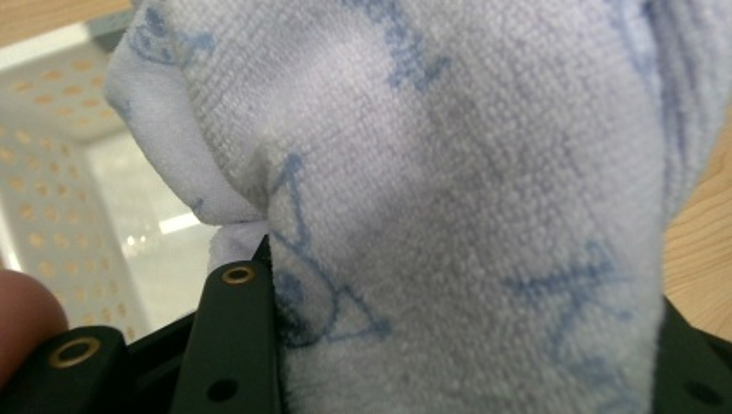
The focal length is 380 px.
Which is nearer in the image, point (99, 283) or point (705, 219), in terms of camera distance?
point (99, 283)

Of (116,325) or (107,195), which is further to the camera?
(107,195)

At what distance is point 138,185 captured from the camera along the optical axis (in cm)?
25.0

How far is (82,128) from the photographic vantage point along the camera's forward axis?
236mm

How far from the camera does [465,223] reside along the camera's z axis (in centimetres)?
6.1

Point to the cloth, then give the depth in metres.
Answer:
[484,199], 0.060 metres

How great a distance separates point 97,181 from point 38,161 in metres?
0.045

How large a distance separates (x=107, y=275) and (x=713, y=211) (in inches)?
17.53

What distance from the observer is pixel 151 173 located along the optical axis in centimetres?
25.2

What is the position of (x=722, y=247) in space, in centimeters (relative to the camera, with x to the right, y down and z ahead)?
(28.7, 3.2, 30.0)

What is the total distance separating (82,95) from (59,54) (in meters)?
0.036

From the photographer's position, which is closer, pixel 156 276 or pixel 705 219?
pixel 156 276

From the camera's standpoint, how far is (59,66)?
7.35 inches

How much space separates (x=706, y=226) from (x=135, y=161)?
1.431 ft

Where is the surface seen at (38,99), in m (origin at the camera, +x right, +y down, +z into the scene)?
(-0.176, -0.058, 0.200)

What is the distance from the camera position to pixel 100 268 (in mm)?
218

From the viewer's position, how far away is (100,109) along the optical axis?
227mm

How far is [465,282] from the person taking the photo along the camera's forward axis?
0.198 feet
